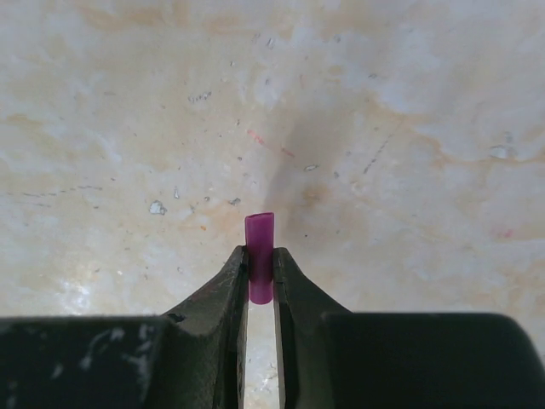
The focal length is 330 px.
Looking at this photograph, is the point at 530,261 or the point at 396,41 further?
the point at 530,261

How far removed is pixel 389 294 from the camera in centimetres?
18.4

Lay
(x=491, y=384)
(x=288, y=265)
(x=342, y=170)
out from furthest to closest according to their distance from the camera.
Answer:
(x=342, y=170), (x=288, y=265), (x=491, y=384)

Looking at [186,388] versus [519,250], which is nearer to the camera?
[186,388]

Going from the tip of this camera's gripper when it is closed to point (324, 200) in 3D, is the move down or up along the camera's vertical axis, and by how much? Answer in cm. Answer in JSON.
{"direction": "up", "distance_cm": 2.3}

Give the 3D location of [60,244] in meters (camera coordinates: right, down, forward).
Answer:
(-0.126, 0.022, 0.196)

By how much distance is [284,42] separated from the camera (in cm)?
14.4

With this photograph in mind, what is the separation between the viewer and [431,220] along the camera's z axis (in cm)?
16.6

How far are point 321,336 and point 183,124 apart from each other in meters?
0.14

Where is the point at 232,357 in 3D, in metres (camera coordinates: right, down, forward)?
(-0.009, 0.033, 0.072)

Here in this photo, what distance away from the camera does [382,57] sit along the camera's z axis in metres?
0.14

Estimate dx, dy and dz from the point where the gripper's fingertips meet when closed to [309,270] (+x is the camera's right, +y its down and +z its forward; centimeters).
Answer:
(2.4, 1.5, 3.5)

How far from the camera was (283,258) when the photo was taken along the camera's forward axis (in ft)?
0.42

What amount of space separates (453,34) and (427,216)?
8.2 centimetres

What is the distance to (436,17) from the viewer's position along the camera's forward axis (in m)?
0.14

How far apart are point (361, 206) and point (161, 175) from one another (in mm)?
104

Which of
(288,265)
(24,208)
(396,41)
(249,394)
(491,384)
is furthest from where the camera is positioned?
(249,394)

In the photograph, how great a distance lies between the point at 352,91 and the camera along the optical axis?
0.15m

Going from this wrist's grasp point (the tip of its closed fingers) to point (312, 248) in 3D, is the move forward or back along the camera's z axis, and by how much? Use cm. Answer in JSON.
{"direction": "forward", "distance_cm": 3.0}

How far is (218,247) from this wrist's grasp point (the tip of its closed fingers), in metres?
0.04

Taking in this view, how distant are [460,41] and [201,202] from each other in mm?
139

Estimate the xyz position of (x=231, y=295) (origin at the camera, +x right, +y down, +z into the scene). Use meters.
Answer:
(-0.011, 0.024, 0.091)

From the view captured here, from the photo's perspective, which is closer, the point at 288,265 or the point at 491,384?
the point at 491,384

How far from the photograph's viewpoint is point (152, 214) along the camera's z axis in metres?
0.18

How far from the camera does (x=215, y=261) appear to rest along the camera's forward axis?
0.19 meters

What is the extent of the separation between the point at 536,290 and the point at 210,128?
18.8 cm

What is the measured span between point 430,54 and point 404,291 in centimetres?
11.9
